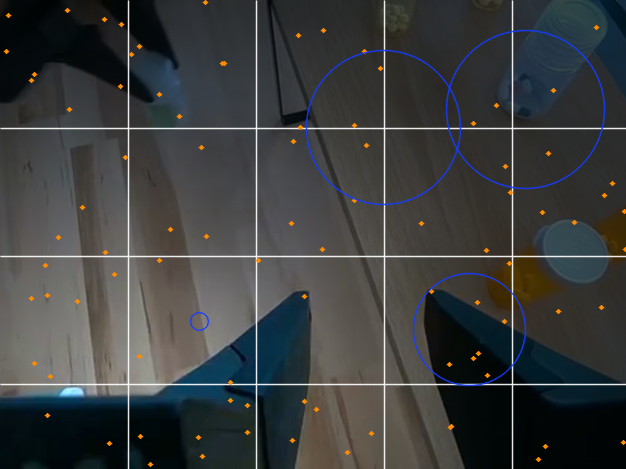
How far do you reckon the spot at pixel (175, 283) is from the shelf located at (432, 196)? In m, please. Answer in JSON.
{"result_m": 0.234}

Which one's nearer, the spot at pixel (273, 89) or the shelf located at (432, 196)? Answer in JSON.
{"result": "shelf located at (432, 196)"}

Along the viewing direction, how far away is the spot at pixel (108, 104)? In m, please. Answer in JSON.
{"result_m": 0.426}

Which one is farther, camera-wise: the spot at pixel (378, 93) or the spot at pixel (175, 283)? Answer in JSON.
{"result": "spot at pixel (175, 283)"}

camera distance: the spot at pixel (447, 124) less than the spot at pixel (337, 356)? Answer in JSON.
{"result": true}

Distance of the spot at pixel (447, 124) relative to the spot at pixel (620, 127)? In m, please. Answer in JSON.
{"result_m": 0.113}

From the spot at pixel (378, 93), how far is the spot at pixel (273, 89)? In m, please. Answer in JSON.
{"result_m": 0.203}

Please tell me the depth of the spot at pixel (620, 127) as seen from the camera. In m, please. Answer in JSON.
{"result_m": 0.257}

